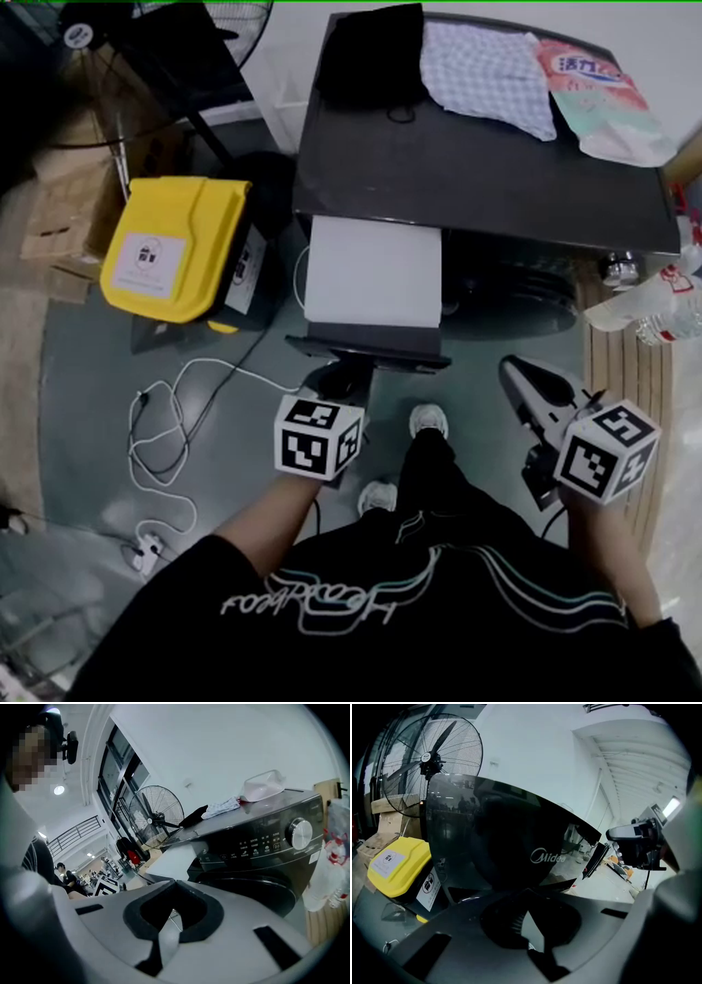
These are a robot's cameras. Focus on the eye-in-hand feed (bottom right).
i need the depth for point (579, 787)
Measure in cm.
121.1 cm
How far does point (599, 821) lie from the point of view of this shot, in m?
2.310 m
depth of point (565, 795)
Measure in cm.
118.2 cm
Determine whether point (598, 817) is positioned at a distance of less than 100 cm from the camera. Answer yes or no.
no
